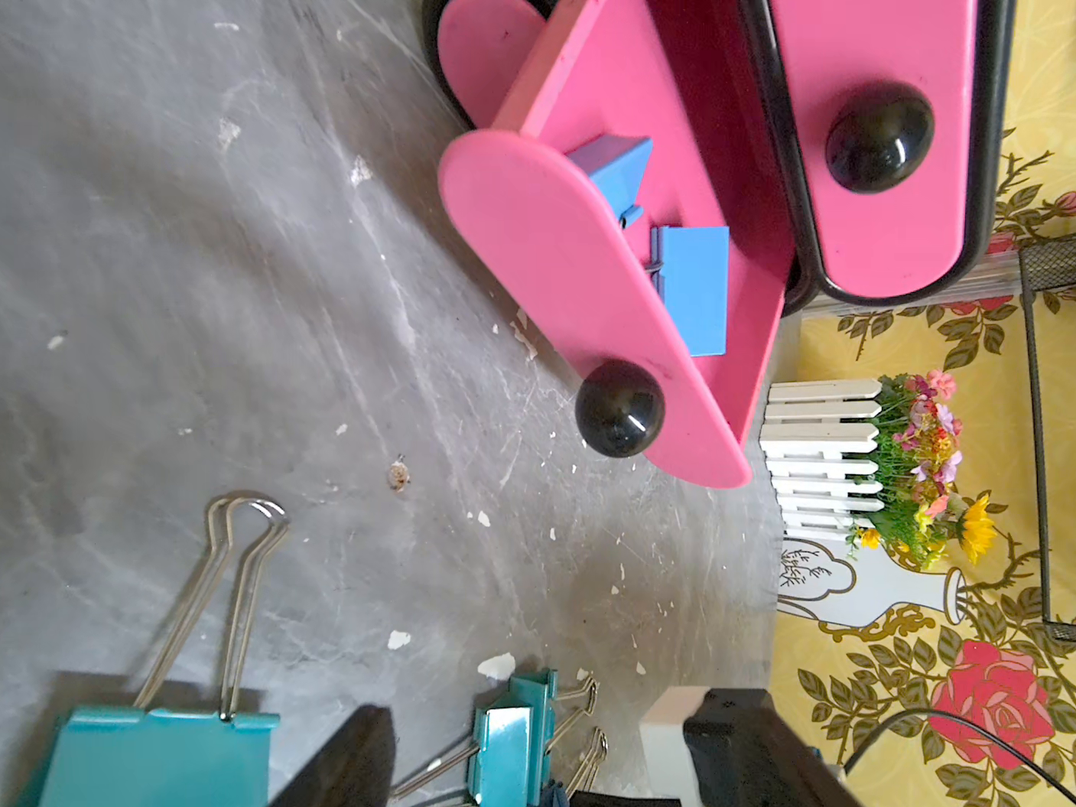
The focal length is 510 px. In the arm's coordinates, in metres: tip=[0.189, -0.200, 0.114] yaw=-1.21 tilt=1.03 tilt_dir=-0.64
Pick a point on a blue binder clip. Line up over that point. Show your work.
Blue binder clip: pixel (141, 772)
Where the gripper would land: (267, 623)
Gap right in the image: about -0.035 m
Gap up in the image: about -0.022 m
Image right, in the arm's axes = (cos(yaw), sin(yaw)) = (cos(-1.21), sin(-1.21)) = (0.353, -0.936)
Image up, in the arm's axes = (-sin(yaw), cos(yaw)) = (0.936, 0.353)
Move = gap right * image right + gap up * image up = -0.035 * (0.353, -0.936) + (-0.022) * (0.936, 0.353) = (-0.033, 0.025) m
Goal = tip + move = (0.189, -0.200) + (-0.033, 0.025) = (0.156, -0.175) m
Length of the move = sqrt((-0.033)^2 + 0.025^2) = 0.041 m
Lined up already (within 0.02 m)? 0.041 >= 0.02, so no
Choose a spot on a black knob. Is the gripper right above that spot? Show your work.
Black knob: pixel (881, 135)
Where the gripper would land: (267, 623)
Gap right in the image: about 0.113 m
Gap up in the image: about 0.143 m
Image right, in the arm's axes = (cos(yaw), sin(yaw)) = (cos(-1.21), sin(-1.21)) = (0.353, -0.936)
Image up, in the arm's axes = (-sin(yaw), cos(yaw)) = (0.936, 0.353)
Move = gap right * image right + gap up * image up = 0.113 * (0.353, -0.936) + 0.143 * (0.936, 0.353) = (0.174, -0.055) m
Goal = tip + move = (0.189, -0.200) + (0.174, -0.055) = (0.363, -0.255) m
Length of the move = sqrt(0.174^2 + (-0.055)^2) = 0.182 m
Lined up (within 0.02 m)? 0.182 >= 0.02, so no
